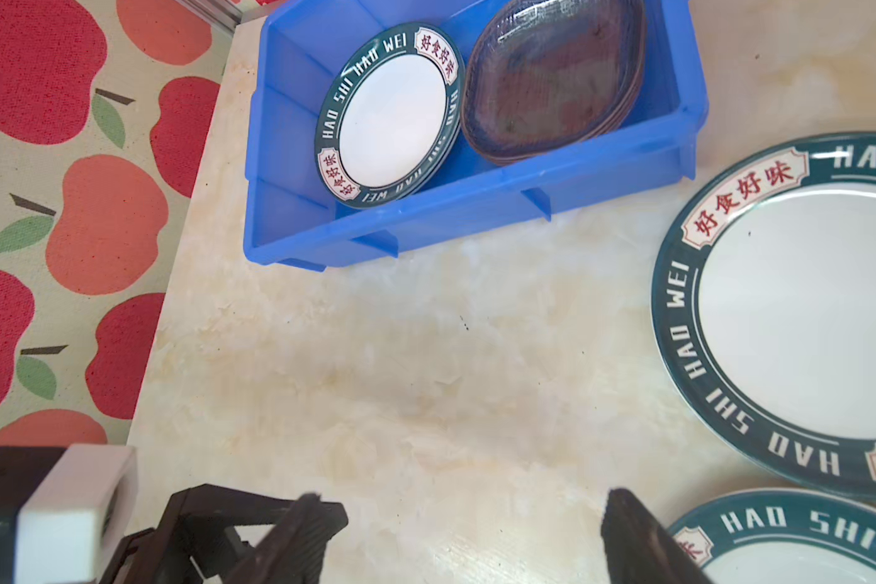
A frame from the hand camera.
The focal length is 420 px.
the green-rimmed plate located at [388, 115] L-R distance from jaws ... Left 2.8 in.
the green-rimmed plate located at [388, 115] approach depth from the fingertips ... 15.2 in.
